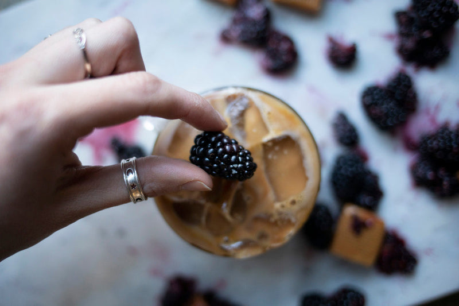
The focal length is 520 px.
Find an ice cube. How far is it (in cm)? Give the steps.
Location: (284, 166)
Edges: (278, 136), (290, 196)
Apparent size = √((290 − 278)² + (196 − 136)²) = 61 px
Real size ≈ 2.8 cm
Distance from the camera = focal length × real size / apparent size = 520 × 2.8 / 61 = 23.9 cm
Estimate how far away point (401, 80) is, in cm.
27.5
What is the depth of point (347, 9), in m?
0.286
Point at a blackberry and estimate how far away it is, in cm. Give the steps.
Location: (222, 156)
Edges: (194, 143), (254, 171)
Apparent size = √((254 − 194)² + (171 − 143)²) = 66 px
Real size ≈ 2.6 cm
Distance from the camera = focal length × real size / apparent size = 520 × 2.6 / 66 = 20.5 cm
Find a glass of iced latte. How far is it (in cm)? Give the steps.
Location: (255, 196)
Edges: (211, 252), (282, 101)
Apparent size = √((282 − 211)² + (252 − 101)²) = 167 px
Real size ≈ 7.8 cm
Distance from the camera = focal length × real size / apparent size = 520 × 7.8 / 167 = 24.3 cm
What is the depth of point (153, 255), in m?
0.281
